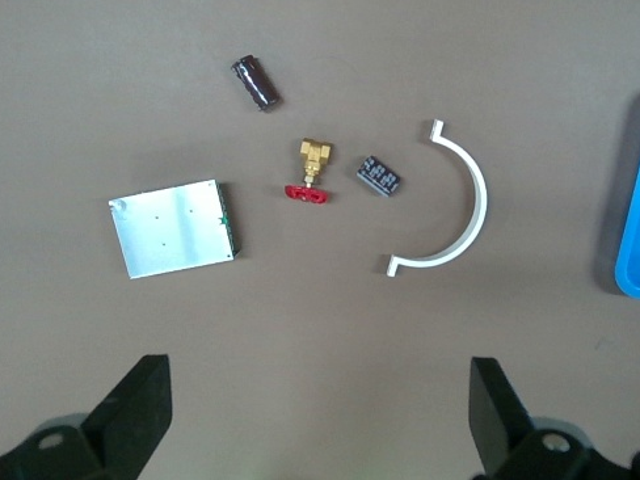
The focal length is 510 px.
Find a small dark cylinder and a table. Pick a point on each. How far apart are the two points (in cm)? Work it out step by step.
Small dark cylinder: at (256, 83), depth: about 58.7 cm
Table: at (319, 411), depth: about 67.6 cm
Offset in the image plane: about 42.3 cm
Depth offset = 67.6 - 58.7 = 8.9 cm
Distance = sqrt(offset in the image plane^2 + depth offset^2) = sqrt(42.3^2 + 8.9^2) = 43.2 cm
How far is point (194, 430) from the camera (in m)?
0.68
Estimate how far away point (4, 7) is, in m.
0.59
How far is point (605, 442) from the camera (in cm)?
68.7
